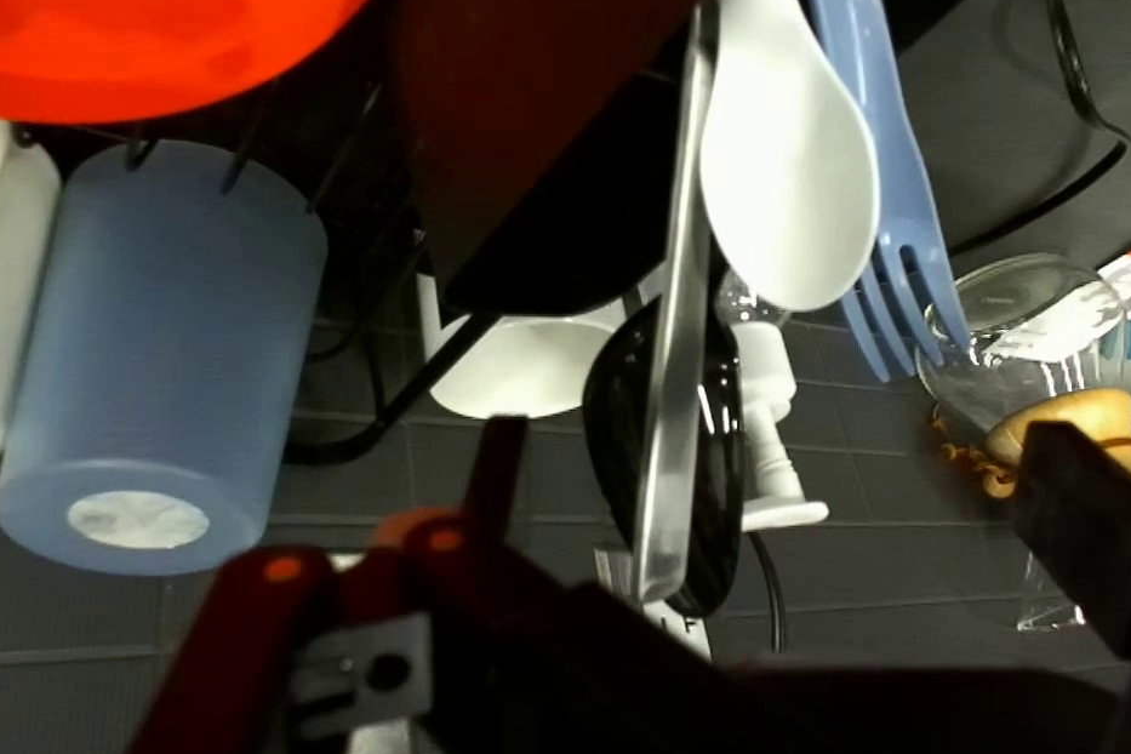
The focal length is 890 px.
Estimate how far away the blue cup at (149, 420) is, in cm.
27.2
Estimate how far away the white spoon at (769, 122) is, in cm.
15.4
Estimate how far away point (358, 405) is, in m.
0.377
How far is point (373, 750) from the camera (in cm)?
32.4
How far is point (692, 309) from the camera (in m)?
0.171
